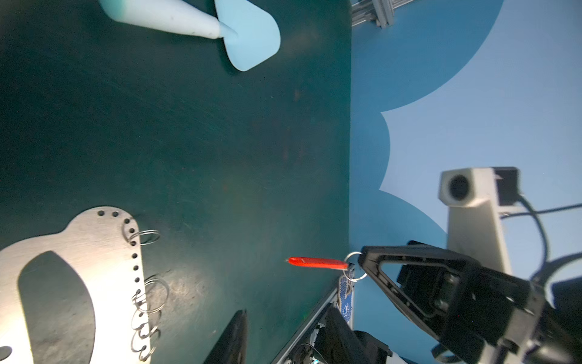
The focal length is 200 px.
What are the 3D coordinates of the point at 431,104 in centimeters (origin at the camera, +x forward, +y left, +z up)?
(51.7, -36.9, 22.7)

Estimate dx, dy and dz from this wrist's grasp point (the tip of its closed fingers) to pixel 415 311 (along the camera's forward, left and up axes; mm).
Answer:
(70, -105, -33)

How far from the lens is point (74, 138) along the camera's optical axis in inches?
5.40

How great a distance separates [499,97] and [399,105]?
197 mm

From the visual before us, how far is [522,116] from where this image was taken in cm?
44.6

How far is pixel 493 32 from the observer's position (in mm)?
450

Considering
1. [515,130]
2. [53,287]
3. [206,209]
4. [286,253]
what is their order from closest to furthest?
[53,287]
[206,209]
[286,253]
[515,130]

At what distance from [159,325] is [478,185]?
297 mm

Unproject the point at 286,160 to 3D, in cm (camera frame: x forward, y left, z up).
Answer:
(33.8, 0.0, 6.0)

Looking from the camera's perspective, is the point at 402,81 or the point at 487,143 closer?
the point at 487,143

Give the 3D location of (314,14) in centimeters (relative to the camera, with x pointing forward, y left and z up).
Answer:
(38.2, -5.2, 32.6)

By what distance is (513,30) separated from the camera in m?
0.436

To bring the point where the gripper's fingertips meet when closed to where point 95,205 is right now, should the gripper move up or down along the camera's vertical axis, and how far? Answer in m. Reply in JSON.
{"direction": "up", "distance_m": 0.047}

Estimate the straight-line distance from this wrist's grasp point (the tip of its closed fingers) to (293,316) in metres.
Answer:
0.329

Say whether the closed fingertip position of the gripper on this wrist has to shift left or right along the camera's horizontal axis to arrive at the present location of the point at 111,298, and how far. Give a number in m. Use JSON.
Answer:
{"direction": "left", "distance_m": 0.136}

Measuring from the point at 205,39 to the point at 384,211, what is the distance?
1.879 ft

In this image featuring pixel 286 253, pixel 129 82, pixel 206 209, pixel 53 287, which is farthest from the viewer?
pixel 286 253

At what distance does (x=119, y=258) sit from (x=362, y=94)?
0.637m

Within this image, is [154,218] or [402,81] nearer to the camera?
[154,218]

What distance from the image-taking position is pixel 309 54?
14.89 inches

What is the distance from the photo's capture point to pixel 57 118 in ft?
0.430

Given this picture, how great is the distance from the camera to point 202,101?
0.211 meters

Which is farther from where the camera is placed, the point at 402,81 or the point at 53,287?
the point at 402,81

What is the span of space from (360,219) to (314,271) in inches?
10.42

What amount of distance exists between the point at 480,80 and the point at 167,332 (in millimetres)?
730

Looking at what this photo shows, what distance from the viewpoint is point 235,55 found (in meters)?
0.232

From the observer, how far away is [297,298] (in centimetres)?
39.4
